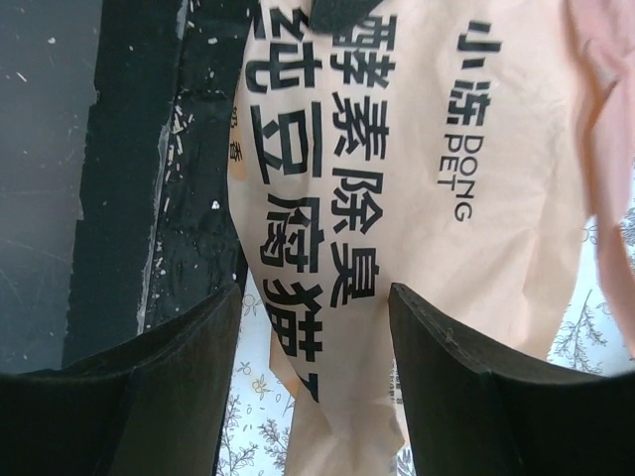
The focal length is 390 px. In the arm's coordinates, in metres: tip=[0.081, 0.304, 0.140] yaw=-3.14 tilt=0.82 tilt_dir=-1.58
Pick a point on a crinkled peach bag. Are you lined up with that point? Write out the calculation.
Crinkled peach bag: pixel (409, 146)
Going straight down, the gripper lands at: (314, 292)
Offset right in the picture ~ 0.034 m
Offset up in the picture ~ 0.054 m
Picture right, in the arm's axes = (cos(yaw), sin(yaw)) = (cos(-3.14), sin(-3.14)) = (-1.000, -0.002)
Picture up, in the arm's axes = (-sin(yaw), cos(yaw)) = (0.002, -1.000)
Move = offset right * picture right + offset up * picture up = 0.034 * (-1.000, -0.002) + 0.054 * (0.002, -1.000) = (-0.034, -0.054) m
Goal = tip + move = (0.081, 0.304) + (-0.034, -0.054) = (0.047, 0.250) m
Length of the move = sqrt((-0.034)**2 + (-0.054)**2) = 0.064 m
Lined up (within 0.02 m)? 0.064 >= 0.02, so no
